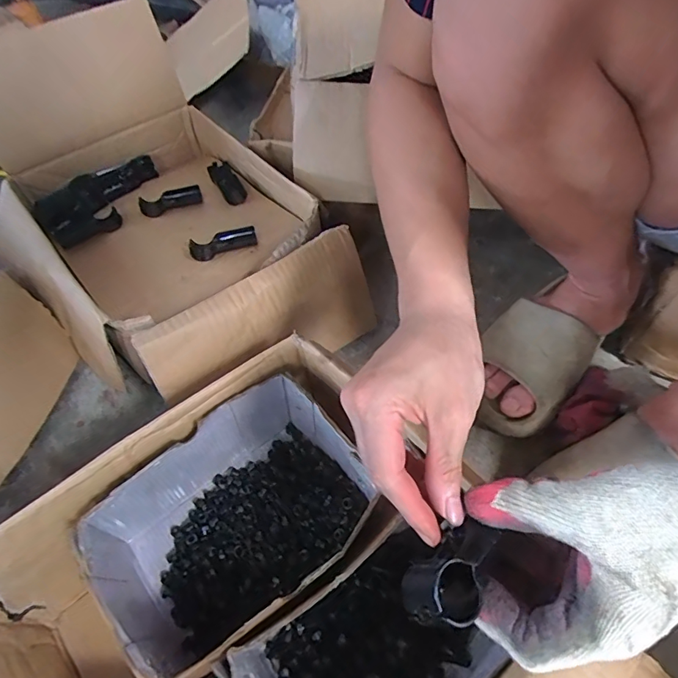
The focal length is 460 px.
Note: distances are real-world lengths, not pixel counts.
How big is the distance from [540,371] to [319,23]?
514 millimetres

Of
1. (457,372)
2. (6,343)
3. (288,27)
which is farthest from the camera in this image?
(288,27)

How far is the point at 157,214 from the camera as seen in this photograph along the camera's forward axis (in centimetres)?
62.5

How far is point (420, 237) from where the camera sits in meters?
0.315

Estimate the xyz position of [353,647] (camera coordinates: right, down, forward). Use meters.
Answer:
(0.012, 0.250, 0.372)

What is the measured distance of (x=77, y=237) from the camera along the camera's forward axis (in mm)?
609

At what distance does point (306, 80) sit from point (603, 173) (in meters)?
0.371

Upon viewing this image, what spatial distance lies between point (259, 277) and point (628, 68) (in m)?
0.337

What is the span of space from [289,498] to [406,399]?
22.7 centimetres

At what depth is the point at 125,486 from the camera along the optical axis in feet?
1.178

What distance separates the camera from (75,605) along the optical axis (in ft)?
1.348

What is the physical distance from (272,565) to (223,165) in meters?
0.536

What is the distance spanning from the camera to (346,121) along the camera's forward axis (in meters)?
0.557

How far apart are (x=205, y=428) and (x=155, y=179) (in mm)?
442

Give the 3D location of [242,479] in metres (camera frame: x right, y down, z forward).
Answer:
(-0.095, 0.139, 0.456)

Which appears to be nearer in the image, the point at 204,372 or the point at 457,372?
the point at 457,372

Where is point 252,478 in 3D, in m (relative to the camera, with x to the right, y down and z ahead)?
(-0.085, 0.138, 0.455)

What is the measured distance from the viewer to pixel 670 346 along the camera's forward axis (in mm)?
501

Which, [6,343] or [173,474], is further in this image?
[6,343]

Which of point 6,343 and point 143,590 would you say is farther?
point 6,343

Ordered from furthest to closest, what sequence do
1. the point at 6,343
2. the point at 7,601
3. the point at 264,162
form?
the point at 264,162, the point at 6,343, the point at 7,601

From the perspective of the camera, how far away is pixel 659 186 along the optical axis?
349 millimetres

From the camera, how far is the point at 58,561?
388mm
